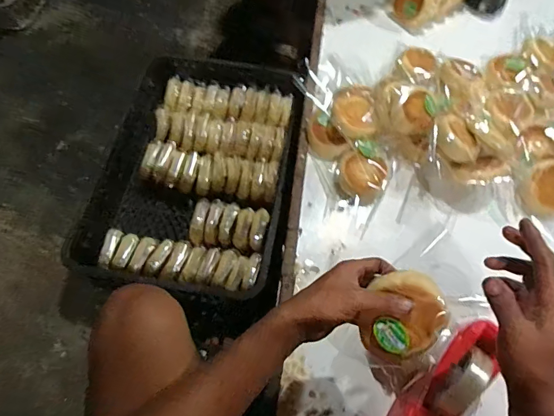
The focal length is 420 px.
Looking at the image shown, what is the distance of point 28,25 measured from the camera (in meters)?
1.248

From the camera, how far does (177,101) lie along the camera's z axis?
1090 millimetres

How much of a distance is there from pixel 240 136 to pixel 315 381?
61.4cm

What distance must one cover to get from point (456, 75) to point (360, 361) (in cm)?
59.1

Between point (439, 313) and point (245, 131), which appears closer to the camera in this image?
point (439, 313)

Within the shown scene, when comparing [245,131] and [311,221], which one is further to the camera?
[245,131]

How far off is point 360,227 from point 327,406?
0.927ft

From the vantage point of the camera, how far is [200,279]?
866 mm

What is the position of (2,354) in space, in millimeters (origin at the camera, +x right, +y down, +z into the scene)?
(-578, 308, 886)

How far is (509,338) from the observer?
1.254 feet

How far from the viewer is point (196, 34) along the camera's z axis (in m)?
1.349

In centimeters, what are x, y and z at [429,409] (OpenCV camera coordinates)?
(20.0, 26.4, 55.2)

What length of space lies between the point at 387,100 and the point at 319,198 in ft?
0.748

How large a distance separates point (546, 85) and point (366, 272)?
653 millimetres

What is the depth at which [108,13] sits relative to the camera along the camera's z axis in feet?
4.374

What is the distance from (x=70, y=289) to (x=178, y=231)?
26.9 cm

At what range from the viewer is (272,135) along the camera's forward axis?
1.035 m

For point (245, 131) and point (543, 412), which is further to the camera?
point (245, 131)

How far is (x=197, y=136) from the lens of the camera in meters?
1.041

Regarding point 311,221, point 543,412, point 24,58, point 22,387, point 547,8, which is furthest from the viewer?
point 24,58

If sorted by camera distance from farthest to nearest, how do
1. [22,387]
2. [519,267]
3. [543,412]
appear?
1. [22,387]
2. [519,267]
3. [543,412]

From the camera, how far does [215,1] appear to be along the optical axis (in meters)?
1.376

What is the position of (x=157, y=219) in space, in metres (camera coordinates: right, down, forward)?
(-0.291, 0.029, 1.029)
